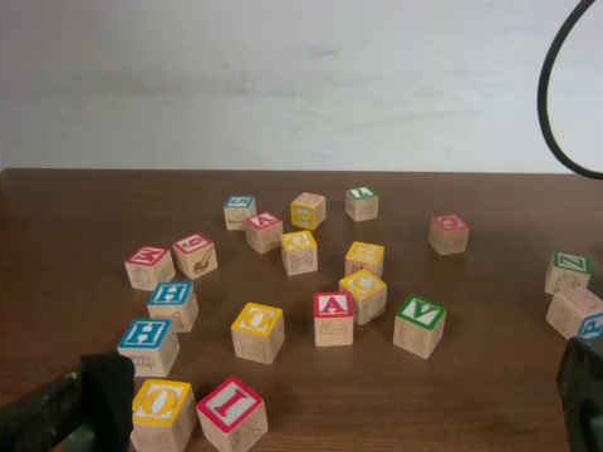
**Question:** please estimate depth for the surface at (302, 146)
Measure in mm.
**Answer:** That's 606 millimetres.

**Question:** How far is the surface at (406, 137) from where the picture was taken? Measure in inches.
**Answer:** The surface at (406, 137) sits about 22.9 inches away.

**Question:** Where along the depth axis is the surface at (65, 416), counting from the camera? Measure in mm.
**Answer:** I'd estimate 72 millimetres.

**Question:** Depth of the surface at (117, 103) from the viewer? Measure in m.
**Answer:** Roughly 0.603 metres from the viewpoint.

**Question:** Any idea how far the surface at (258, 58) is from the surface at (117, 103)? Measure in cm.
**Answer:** About 21.8 centimetres apart.

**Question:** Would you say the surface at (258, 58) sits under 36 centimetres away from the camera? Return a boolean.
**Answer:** False

